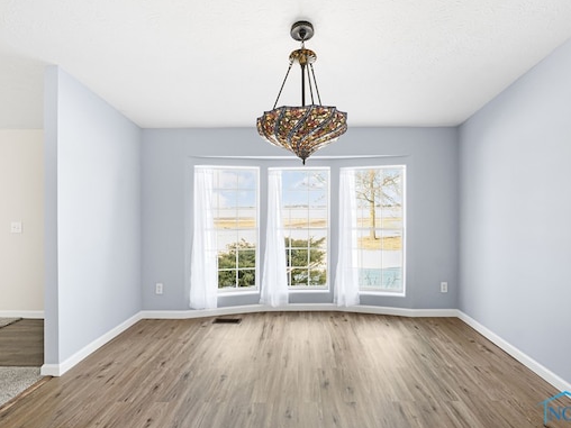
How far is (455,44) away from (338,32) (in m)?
0.88

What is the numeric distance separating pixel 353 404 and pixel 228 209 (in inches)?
122

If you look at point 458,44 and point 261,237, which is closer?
point 458,44

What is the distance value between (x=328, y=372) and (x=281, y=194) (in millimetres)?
2508

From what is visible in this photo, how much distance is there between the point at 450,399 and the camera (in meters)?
2.38

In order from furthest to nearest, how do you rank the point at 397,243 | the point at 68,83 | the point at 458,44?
the point at 397,243 → the point at 68,83 → the point at 458,44

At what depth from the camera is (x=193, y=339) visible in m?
3.72

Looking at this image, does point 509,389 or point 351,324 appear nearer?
point 509,389

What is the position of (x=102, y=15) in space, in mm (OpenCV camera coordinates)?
(-1118, -1227, 2090)

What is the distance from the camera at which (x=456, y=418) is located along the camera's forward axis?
7.08 feet

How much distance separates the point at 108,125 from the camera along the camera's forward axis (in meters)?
3.70

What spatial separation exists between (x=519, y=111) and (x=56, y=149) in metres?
4.05

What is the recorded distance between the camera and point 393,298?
451 centimetres

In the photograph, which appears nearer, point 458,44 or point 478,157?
point 458,44

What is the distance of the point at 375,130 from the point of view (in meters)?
4.44

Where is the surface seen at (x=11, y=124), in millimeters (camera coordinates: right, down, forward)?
(-3431, -1139, 4376)

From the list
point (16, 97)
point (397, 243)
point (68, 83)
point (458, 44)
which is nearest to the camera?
point (458, 44)

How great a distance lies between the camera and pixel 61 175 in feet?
9.62

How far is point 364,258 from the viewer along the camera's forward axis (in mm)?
4676

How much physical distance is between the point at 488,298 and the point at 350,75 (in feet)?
9.09

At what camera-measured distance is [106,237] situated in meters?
3.70

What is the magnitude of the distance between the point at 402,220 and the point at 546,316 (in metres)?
2.14

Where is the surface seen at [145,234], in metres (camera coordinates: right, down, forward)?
(-1.84, 0.26, 4.55)
